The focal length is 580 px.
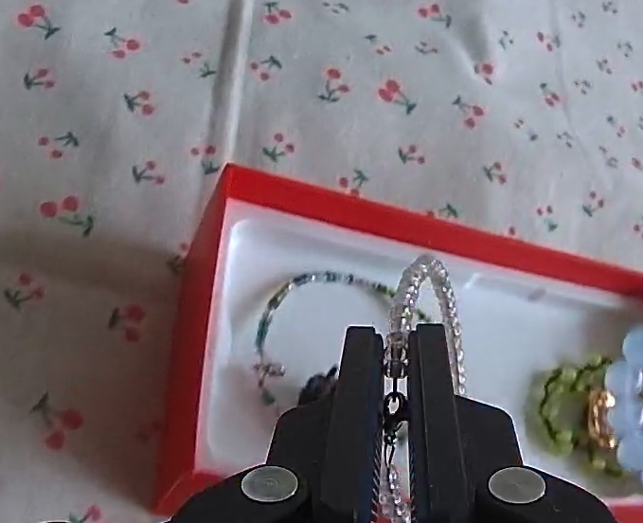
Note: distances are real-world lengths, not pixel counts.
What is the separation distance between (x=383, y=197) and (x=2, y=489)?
18.3cm

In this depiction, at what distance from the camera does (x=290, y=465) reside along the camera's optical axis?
0.09 meters

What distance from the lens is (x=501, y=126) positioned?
0.32 metres

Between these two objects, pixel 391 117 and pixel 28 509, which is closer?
pixel 28 509

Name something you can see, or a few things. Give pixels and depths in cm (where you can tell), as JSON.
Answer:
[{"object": "red box", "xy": [200, 333], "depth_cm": 18.2}, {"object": "clear bracelet", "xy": [432, 290]}]

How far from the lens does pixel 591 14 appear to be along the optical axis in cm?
39.9

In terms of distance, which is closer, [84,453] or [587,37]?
[84,453]

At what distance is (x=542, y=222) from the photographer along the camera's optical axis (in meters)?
0.31

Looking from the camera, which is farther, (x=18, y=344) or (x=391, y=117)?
(x=391, y=117)

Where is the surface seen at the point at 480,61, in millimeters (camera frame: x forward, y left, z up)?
(342, -82, 103)

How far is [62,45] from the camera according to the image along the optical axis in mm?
253

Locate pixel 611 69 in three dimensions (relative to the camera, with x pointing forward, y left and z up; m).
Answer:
(0.395, -0.180, 0.117)

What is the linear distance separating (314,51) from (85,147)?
113 millimetres

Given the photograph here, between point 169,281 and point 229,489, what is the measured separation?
15.8cm

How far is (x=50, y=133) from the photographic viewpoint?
0.24 meters

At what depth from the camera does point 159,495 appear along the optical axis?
191mm

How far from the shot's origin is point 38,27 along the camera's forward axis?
0.825 ft

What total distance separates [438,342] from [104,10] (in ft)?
0.73
